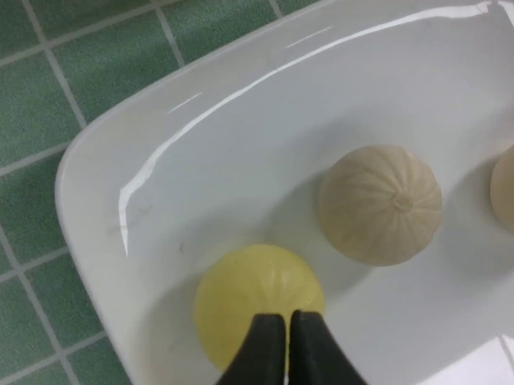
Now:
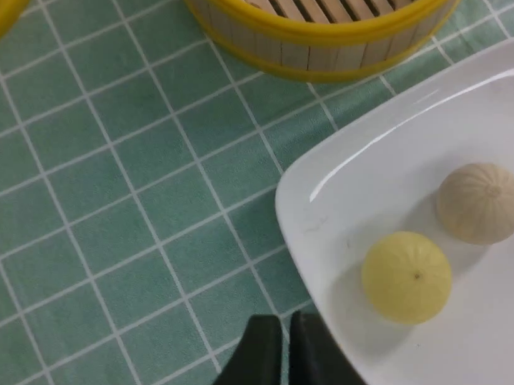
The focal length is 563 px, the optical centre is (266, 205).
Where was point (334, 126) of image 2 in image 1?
[177, 54]
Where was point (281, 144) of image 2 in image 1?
[84, 73]
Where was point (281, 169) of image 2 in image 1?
[81, 116]
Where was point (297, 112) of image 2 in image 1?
[116, 21]
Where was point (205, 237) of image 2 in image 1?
out of view
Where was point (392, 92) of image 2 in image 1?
[274, 9]
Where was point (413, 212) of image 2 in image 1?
[283, 204]
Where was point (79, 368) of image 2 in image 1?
out of view
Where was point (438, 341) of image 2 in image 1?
out of view
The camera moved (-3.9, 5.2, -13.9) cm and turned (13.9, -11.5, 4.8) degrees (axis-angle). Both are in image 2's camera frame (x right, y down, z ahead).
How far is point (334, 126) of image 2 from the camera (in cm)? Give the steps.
Match in image 1: (177, 54)
Lens distortion: small
With the camera's turn undone = (177, 54) rotated by (-13.9, 11.5, -4.8) degrees = (286, 198)
Disparity in y = 198 - 126 = 72 px
Pixels from centre = 198 - 205 = -7 px
Depth = (focal length * move down - pixels from centre * move ahead) / disparity = (563 * 5.2 - (-7) * (-13.9)) / 72 = (2927.6 - 97.3) / 72 = 2830.3 / 72 = 39.3 cm
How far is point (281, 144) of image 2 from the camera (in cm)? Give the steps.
Match in image 1: (84, 73)
Lens distortion: small
With the camera's turn undone = (84, 73) rotated by (-13.9, 11.5, -4.8) degrees = (202, 225)
Disparity in y = 225 - 144 = 81 px
Pixels from centre = 225 - 205 = 20 px
Depth = (focal length * move down - pixels from centre * move ahead) / disparity = (563 * 5.2 - 20 * (-13.9)) / 81 = (2927.6 - (-278)) / 81 = 3205.6 / 81 = 39.6 cm
